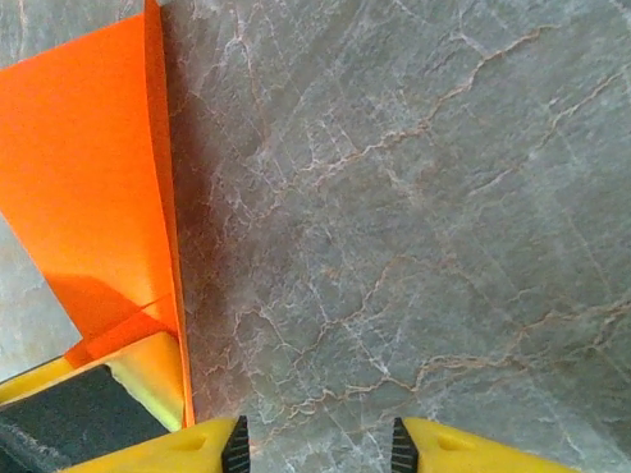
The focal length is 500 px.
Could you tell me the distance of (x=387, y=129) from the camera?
0.118 m

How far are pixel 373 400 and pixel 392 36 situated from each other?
92 millimetres

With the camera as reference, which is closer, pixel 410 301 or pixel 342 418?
pixel 410 301

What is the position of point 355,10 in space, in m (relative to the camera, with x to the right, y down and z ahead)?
(0.009, -0.053, 0.119)

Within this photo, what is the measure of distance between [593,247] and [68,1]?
0.244 meters

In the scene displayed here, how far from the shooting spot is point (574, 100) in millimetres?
88

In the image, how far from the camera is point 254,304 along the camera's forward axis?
167 millimetres

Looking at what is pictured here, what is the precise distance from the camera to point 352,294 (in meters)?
0.134

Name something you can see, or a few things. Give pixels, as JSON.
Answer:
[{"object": "plane", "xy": [71, 169]}]

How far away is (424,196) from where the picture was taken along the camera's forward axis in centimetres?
11.3

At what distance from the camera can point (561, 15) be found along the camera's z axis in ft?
0.289

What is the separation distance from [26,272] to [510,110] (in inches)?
14.33

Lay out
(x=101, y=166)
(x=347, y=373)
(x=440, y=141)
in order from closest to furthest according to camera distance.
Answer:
(x=440, y=141)
(x=347, y=373)
(x=101, y=166)

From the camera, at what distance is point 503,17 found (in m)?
0.095

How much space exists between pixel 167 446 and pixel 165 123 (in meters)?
0.136

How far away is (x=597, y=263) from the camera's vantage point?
0.090 metres

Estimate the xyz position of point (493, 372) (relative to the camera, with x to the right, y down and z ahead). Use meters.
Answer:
(0.039, 0.030, 0.108)

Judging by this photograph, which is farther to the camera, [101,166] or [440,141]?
[101,166]
